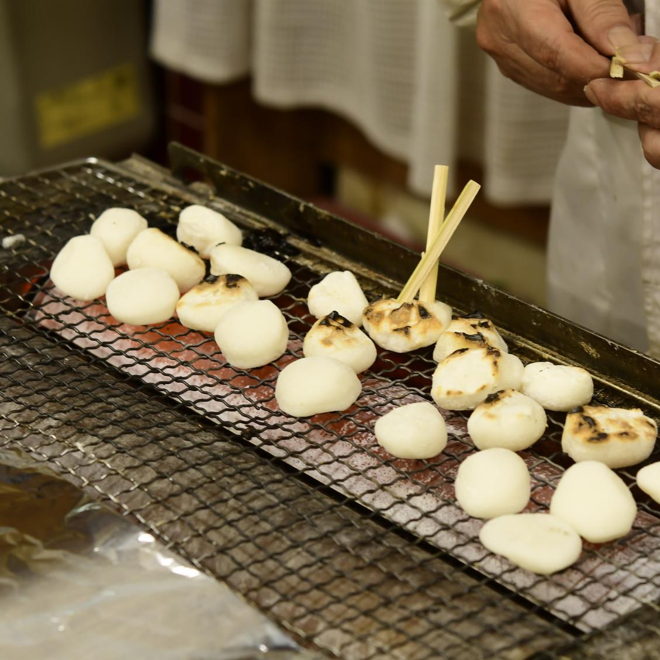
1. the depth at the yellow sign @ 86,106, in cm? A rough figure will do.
126 centimetres
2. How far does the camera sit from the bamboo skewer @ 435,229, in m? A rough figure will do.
0.64 metres
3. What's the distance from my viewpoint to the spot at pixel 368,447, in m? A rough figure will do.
0.57 metres
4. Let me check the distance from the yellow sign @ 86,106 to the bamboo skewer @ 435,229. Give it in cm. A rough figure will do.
71 centimetres
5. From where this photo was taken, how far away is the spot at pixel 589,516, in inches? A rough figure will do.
21 inches
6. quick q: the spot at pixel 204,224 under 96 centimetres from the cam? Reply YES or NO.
YES
